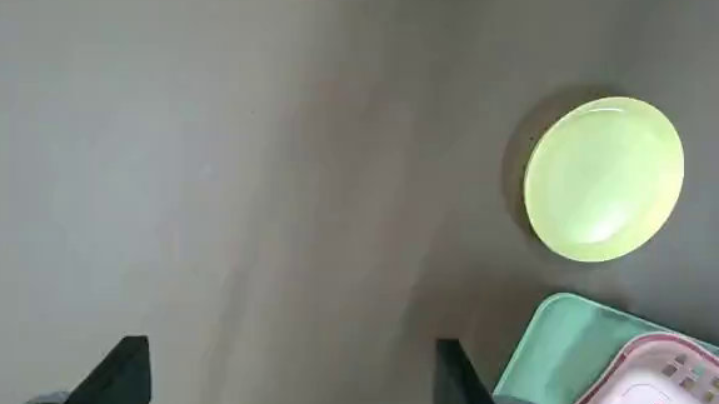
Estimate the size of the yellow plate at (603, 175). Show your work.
Actual span ≈ 18.4 cm
Edge pixels: (603, 98), (603, 259)
Span in pixels = 259 − 98 = 161 px
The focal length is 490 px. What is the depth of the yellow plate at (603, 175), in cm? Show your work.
Distance = focal length × actual span ÷ span in pixels = 490 × 18.4 ÷ 161 = 56.0 cm
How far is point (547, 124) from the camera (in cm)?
52.6
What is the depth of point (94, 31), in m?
0.459
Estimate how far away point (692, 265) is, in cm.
58.5
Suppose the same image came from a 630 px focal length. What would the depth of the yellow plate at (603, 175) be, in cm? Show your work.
Distance = focal length × actual span ÷ span in pixels = 630 × 18.4 ÷ 161 = 72.0 cm
